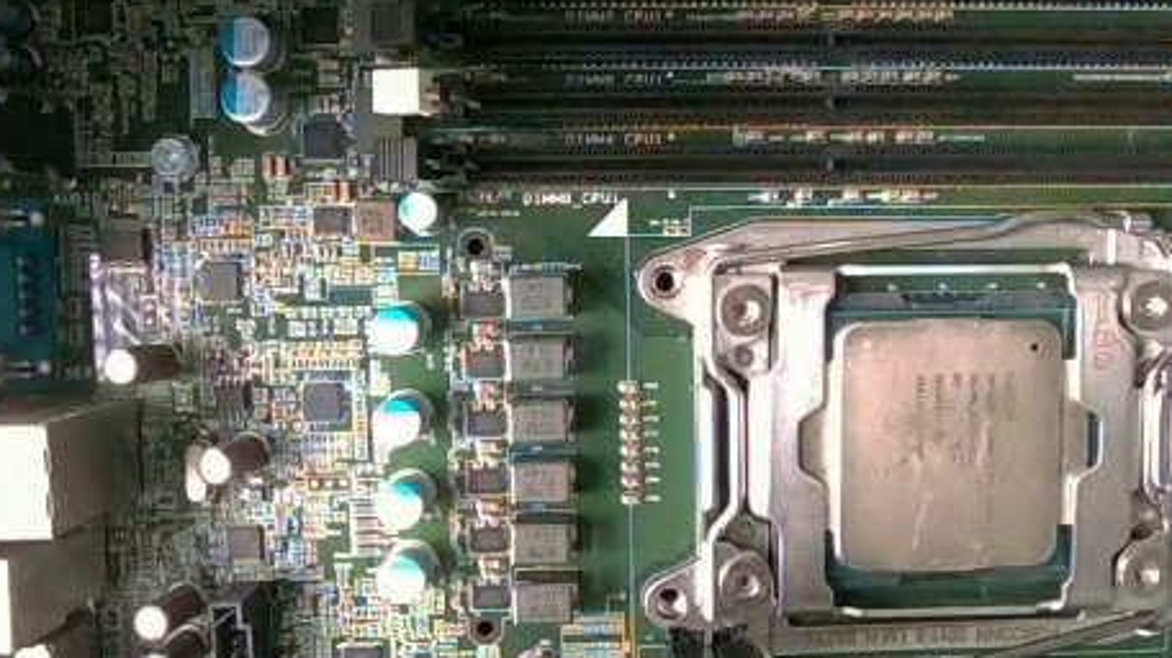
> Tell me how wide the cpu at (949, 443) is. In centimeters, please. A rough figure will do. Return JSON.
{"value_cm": 4}
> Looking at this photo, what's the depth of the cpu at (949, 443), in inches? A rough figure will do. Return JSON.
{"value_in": 7}
